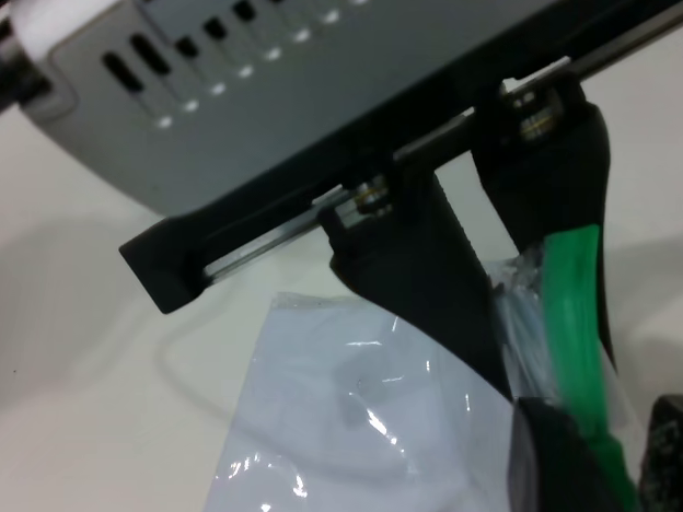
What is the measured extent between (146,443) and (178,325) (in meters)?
0.053

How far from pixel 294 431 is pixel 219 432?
3.4 cm

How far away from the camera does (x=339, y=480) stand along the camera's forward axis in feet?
0.782

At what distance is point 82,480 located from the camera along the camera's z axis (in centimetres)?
28.0

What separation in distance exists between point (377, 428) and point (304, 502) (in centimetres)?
3.7

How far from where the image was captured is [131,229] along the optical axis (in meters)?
0.342

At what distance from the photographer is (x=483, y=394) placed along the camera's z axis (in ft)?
0.754

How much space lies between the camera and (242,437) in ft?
0.862

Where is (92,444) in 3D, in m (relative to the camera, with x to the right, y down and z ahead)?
(-0.107, 0.081, 0.288)

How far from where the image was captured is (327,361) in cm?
26.4

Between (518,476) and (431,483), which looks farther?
(431,483)

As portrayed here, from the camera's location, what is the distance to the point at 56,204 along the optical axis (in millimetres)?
375

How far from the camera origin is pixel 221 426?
0.269 meters

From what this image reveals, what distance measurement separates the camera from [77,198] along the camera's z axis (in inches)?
14.60

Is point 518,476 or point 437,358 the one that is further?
point 437,358

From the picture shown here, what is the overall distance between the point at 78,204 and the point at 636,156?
0.280m

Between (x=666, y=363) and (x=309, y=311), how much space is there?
0.134m

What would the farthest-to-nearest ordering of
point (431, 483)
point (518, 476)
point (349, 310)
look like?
point (349, 310) → point (431, 483) → point (518, 476)

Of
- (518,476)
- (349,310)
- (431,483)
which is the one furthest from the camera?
(349,310)

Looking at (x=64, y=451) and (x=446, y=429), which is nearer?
(x=446, y=429)

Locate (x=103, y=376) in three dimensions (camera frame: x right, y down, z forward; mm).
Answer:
(-108, 55, 303)

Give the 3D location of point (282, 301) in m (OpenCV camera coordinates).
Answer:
(-0.025, 0.020, 0.288)

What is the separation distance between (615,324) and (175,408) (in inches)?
6.94
